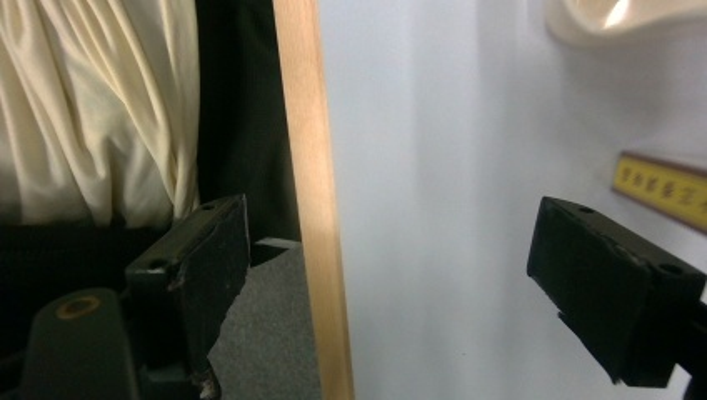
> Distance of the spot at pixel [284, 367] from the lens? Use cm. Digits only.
112.2
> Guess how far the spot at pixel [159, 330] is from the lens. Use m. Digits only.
0.065
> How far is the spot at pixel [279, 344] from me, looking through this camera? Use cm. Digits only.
110.4
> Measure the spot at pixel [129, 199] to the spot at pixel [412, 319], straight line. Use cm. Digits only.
22.8
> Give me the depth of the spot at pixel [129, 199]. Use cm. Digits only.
27.5
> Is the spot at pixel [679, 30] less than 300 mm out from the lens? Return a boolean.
True
